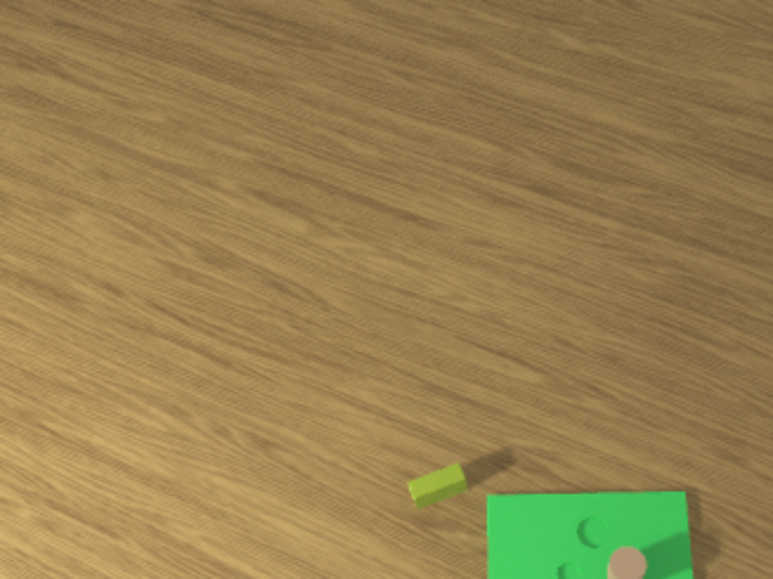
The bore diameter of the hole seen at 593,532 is 3.0 cm.
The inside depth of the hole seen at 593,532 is 0.5 cm.
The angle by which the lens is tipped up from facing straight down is 30 deg.
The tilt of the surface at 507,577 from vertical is 90 deg.
